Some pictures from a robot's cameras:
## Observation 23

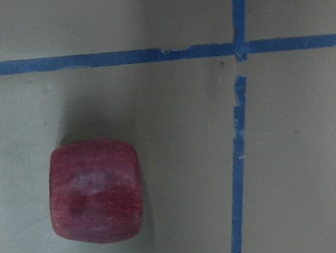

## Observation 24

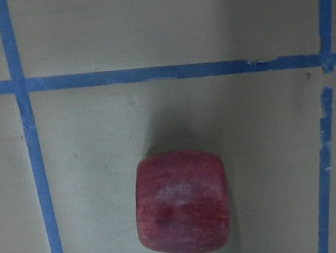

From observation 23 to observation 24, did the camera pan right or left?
left

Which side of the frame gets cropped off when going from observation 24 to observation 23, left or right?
left

